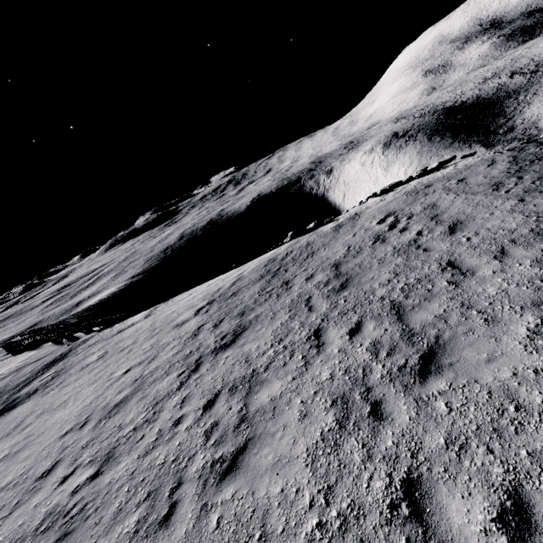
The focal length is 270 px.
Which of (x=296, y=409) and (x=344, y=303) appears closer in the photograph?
(x=296, y=409)

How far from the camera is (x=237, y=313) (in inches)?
428

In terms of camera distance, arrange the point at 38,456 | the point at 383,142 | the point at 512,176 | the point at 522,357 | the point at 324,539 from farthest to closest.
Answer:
the point at 383,142, the point at 512,176, the point at 38,456, the point at 522,357, the point at 324,539

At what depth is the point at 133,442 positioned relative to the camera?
6.96 m

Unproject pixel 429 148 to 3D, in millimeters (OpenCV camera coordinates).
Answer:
(36298, -28319, 62281)

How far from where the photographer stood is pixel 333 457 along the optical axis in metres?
4.43

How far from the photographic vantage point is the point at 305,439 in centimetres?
491

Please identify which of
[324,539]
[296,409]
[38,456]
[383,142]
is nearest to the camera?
[324,539]

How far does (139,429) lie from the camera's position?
287 inches

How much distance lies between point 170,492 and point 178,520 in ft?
2.13

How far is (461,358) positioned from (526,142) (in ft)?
52.8

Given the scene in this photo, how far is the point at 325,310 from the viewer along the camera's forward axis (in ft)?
27.1

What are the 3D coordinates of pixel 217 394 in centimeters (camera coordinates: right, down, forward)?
(-141, 322, 709)

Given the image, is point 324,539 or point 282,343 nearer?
point 324,539

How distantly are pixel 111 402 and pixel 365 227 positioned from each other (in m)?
12.4

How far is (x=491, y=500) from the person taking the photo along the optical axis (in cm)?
321

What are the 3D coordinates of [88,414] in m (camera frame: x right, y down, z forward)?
(-6.21, 4.86, 9.23)

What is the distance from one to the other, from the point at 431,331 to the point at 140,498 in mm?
6841

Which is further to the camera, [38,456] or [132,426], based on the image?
[38,456]

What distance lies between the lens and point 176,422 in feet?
22.5

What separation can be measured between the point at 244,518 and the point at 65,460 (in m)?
6.47

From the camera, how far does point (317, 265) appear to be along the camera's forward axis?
37.5ft

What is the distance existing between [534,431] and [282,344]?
5.18 meters
